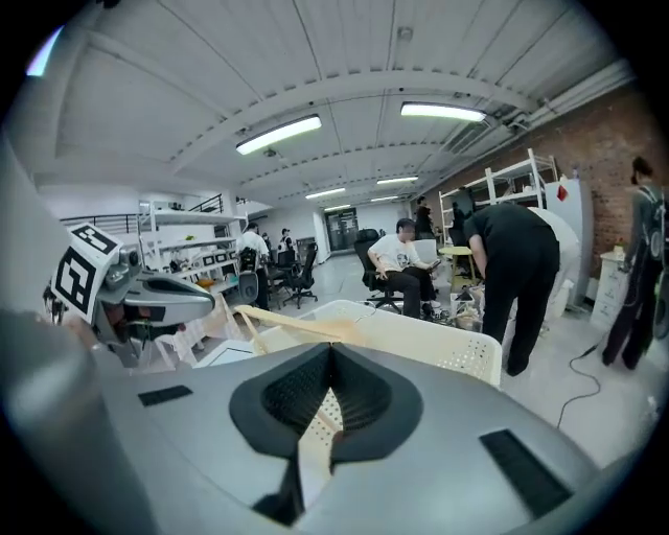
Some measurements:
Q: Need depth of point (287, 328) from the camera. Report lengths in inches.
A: Approx. 13.2 inches.
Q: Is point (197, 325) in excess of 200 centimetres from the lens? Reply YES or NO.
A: NO.
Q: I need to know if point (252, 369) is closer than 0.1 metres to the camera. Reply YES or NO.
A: YES.
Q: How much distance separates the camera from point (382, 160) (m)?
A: Approx. 3.602 metres.
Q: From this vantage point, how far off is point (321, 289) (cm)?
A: Approx. 364.2 centimetres.
